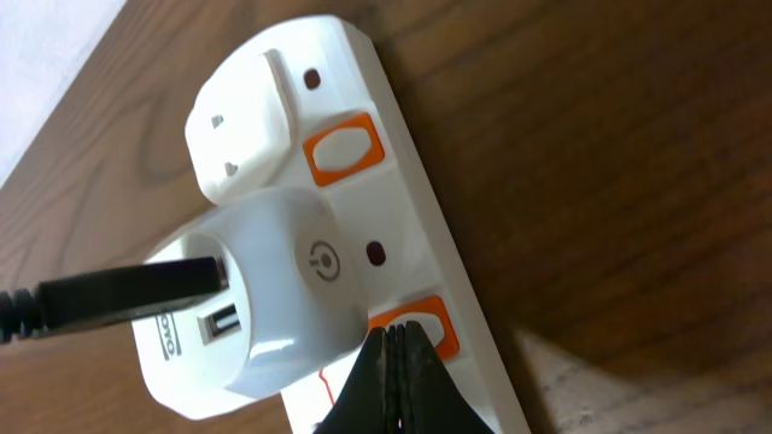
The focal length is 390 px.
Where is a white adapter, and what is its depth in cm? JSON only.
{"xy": [226, 350], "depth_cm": 8.5}
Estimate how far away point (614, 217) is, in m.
0.096
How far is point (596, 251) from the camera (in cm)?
9.8
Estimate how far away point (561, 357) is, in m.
0.103
